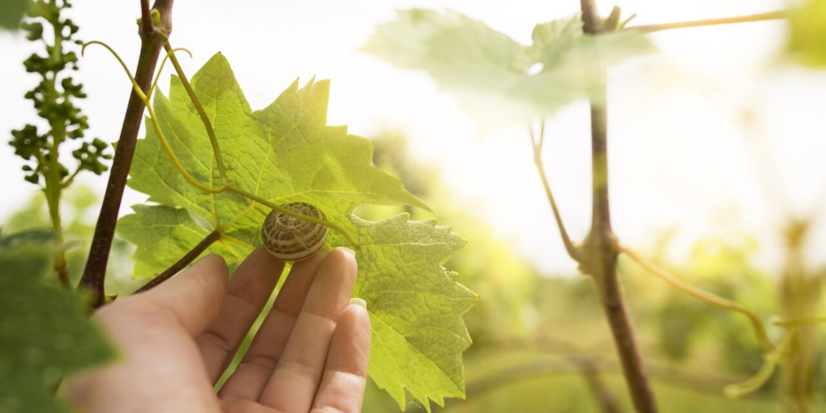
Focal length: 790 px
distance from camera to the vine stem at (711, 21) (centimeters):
33.5
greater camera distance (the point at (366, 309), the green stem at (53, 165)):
point at (366, 309)
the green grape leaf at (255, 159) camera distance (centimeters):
35.6
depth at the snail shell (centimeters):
36.1
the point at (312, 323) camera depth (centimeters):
41.2
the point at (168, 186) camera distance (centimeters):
38.0
